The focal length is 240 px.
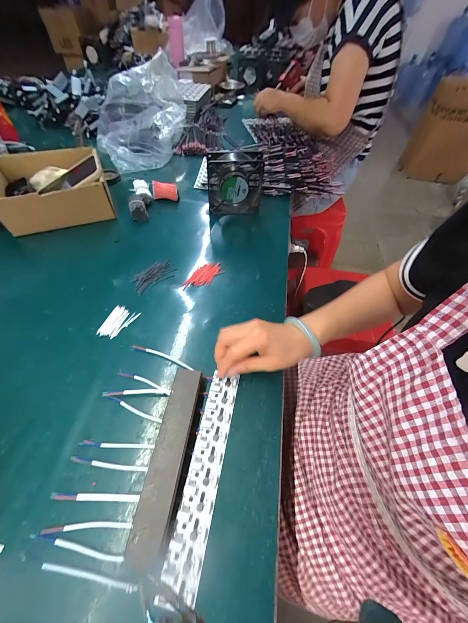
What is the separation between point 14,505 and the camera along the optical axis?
0.794ft

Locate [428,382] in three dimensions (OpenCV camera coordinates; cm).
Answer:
(15.9, 6.0, 19.8)

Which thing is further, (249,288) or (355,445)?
(249,288)

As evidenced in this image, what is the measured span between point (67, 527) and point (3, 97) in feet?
4.60

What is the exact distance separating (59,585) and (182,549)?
4.63 inches

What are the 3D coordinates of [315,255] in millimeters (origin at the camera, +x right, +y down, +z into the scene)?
(575, -386, 1767)

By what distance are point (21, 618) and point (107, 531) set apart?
0.09 meters

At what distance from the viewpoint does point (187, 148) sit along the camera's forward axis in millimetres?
812

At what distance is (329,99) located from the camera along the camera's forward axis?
0.82 metres

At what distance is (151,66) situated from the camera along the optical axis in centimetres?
77.8

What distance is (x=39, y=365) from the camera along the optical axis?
1.159 ft

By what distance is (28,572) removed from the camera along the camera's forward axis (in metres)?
0.21

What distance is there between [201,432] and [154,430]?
6.1 cm

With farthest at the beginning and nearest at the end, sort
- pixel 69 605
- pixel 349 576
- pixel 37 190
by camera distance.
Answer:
pixel 37 190 > pixel 349 576 > pixel 69 605

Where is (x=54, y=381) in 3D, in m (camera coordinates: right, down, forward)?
(-0.261, 0.104, 0.335)

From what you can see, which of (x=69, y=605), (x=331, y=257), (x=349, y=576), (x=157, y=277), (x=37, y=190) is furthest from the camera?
(x=331, y=257)

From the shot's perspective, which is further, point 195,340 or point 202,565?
point 195,340

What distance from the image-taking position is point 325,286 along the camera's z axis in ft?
2.42

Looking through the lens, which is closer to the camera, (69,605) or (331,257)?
(69,605)

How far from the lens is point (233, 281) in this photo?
484 mm

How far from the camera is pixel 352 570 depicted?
0.934ft

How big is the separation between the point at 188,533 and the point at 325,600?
233 millimetres

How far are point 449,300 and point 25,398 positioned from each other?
19.66 inches
